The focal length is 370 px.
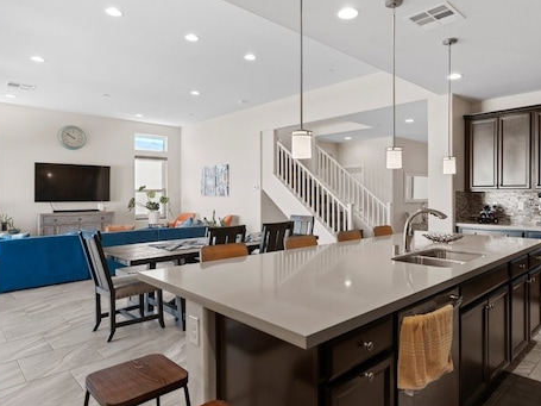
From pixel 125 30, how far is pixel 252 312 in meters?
4.26

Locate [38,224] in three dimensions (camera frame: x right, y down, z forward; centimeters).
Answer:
(-520, 47, 898)

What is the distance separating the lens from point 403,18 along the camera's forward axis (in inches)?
111

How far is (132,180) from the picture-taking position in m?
10.3

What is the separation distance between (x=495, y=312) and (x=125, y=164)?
9635mm

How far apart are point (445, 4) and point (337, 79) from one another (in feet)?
11.5

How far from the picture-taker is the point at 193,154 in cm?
1052

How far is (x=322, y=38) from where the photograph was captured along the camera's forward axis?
10.8ft

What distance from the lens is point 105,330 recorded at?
391cm

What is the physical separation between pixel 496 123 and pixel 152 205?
25.4 feet

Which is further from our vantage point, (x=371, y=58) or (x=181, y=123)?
(x=181, y=123)

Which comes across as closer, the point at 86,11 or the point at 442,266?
the point at 442,266

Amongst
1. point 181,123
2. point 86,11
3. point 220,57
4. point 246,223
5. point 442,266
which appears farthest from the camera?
point 181,123

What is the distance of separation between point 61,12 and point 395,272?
4.31 m

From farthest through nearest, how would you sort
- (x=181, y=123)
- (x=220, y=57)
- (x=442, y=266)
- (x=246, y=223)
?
(x=181, y=123) → (x=246, y=223) → (x=220, y=57) → (x=442, y=266)

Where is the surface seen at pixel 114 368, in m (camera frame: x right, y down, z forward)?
(-0.67, 0.72, 1.71)

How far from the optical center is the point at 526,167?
4.55 metres

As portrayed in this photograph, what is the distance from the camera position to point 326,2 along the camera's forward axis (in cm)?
264

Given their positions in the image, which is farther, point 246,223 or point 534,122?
point 246,223

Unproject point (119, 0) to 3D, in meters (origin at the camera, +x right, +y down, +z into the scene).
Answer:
(-1.48, -2.01, 3.79)

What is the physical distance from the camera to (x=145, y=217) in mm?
10531

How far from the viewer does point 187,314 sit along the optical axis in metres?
1.85

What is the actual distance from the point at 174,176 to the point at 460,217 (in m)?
8.10
